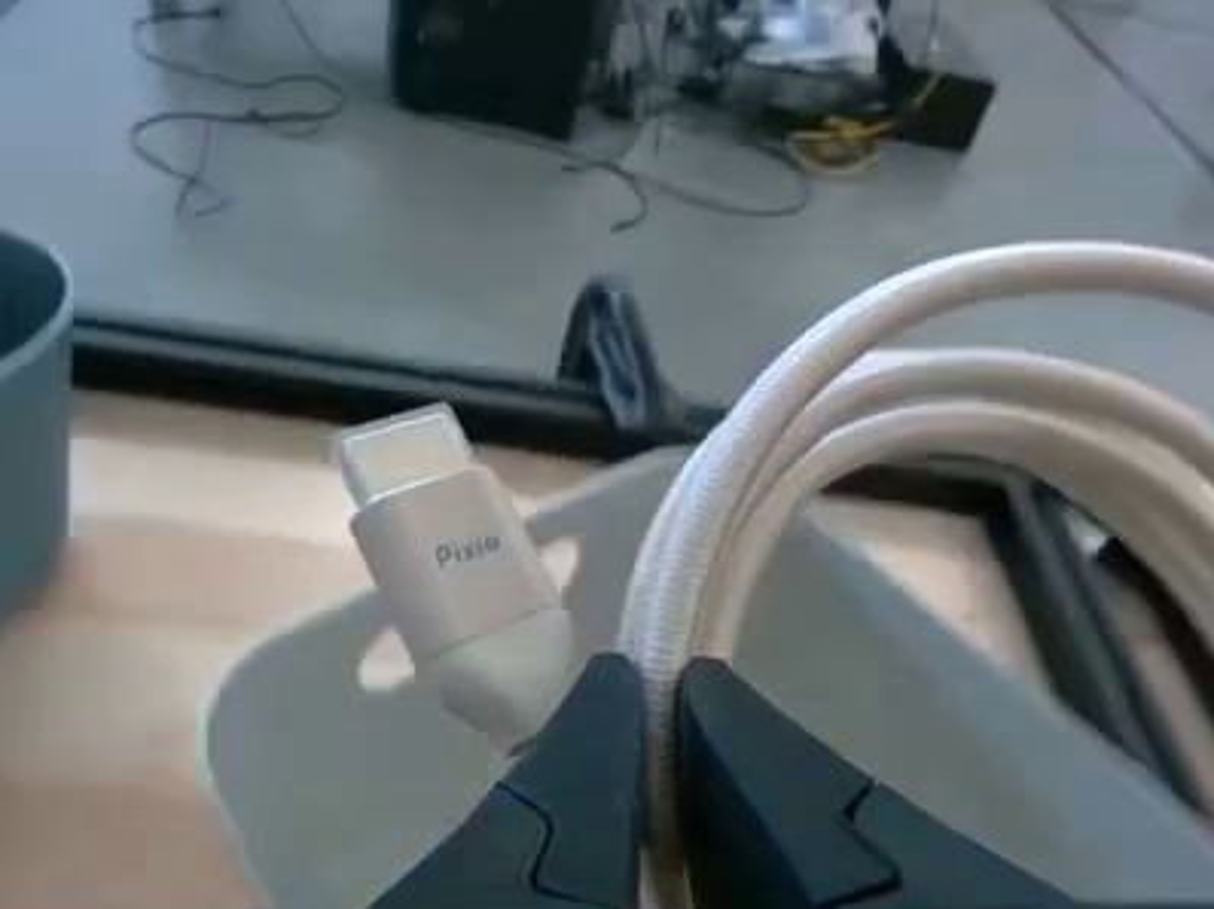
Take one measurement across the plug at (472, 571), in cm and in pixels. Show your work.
Actual size ≈ 2.0 cm
Edges: (389, 610), (532, 543)
Apparent size = √((532 - 389)² + (610 - 543)²) = 158 px
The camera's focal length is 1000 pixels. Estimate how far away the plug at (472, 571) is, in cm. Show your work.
Depth = focal length × actual size / apparent size = 1000 × 2.0 / 158 = 12.7 cm
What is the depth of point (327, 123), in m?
2.288
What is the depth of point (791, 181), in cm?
253.6
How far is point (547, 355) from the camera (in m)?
1.822
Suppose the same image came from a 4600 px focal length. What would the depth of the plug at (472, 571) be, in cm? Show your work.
Depth = focal length × actual size / apparent size = 4600 × 2.0 / 158 = 58.2 cm
